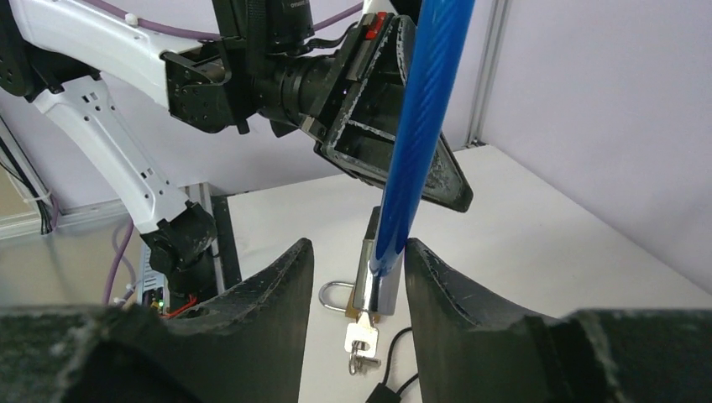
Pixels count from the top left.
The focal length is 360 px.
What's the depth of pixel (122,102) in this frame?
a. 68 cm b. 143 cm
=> a
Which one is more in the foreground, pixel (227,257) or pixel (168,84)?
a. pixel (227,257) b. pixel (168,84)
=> b
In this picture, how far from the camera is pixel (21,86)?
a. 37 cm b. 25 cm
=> a
